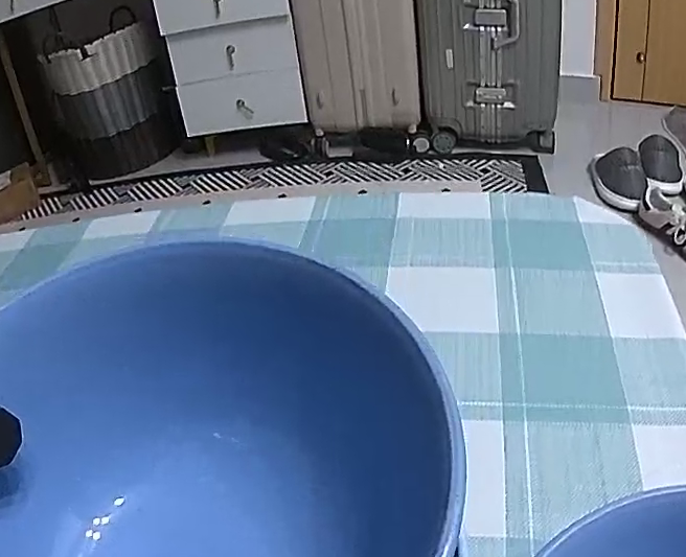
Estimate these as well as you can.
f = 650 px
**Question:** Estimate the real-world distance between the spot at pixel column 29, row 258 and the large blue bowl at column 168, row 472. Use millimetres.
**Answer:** Roughly 529 mm.

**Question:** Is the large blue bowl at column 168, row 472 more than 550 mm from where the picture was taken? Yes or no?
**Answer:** No.

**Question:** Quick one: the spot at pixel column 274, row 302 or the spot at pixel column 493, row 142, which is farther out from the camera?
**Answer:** The spot at pixel column 493, row 142 is deeper.

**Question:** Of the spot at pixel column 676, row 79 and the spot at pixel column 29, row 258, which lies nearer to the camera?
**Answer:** Going with the spot at pixel column 29, row 258.

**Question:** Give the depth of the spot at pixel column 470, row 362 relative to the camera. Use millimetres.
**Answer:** Close to 424 mm.

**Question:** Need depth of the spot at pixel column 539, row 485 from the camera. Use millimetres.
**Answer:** It's about 336 mm away.

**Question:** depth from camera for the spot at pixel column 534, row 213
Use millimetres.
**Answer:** I'd estimate 583 mm.

